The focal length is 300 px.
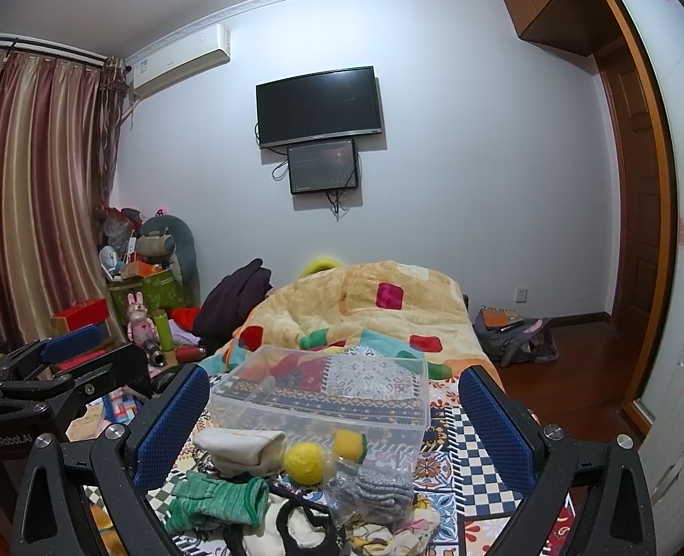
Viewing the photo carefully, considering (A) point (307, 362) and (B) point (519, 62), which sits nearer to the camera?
(A) point (307, 362)

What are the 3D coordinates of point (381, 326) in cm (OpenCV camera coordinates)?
(10.7, 13.2, 80.7)

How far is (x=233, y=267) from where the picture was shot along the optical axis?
1.913 m

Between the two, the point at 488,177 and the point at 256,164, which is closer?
the point at 488,177

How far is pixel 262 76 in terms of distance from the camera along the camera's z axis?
1573 millimetres

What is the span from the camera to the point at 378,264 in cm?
105.2

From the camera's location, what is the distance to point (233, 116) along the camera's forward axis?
65.35 inches

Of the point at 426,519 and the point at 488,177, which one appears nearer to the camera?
the point at 426,519

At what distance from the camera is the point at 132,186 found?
1854mm

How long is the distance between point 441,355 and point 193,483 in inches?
23.48

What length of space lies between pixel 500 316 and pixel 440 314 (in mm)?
867

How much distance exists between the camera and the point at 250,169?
1.738m

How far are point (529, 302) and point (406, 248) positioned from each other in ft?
3.088

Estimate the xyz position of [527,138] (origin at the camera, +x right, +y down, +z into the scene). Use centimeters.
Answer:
(116.5, -87.9, 145.9)

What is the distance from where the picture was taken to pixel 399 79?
1.486 meters

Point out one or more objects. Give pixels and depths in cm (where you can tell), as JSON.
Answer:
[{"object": "patterned bedspread", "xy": [476, 454], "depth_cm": 29.0}, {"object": "clear plastic bin", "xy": [322, 396]}]

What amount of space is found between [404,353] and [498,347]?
106.1 cm

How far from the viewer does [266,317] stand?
0.945 metres
